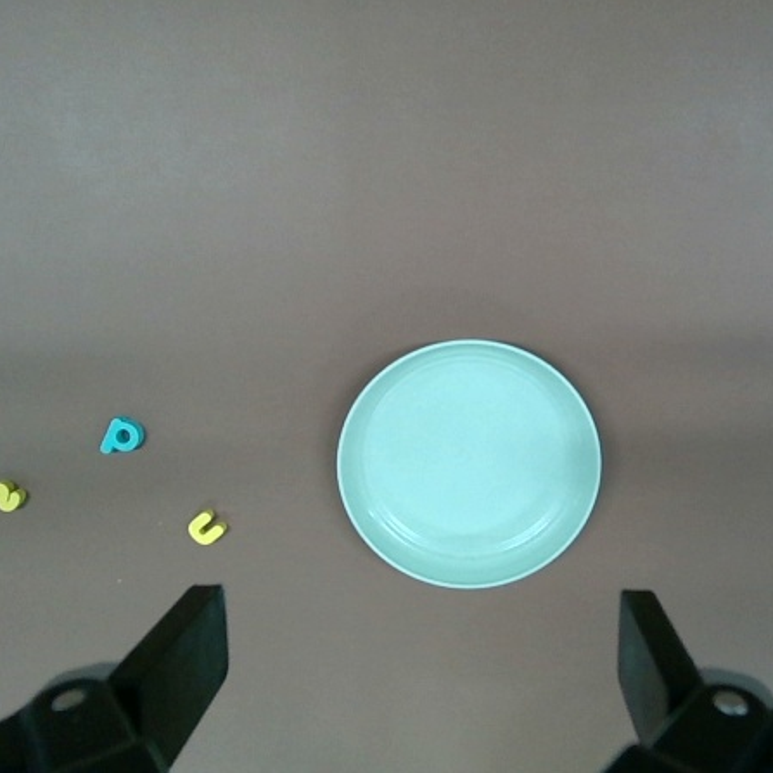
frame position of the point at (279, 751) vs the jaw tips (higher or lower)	lower
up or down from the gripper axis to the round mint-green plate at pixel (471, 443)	down
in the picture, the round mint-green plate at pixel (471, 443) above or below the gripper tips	above
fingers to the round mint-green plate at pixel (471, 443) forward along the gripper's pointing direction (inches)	13.9
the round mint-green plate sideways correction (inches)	0.5 to the right
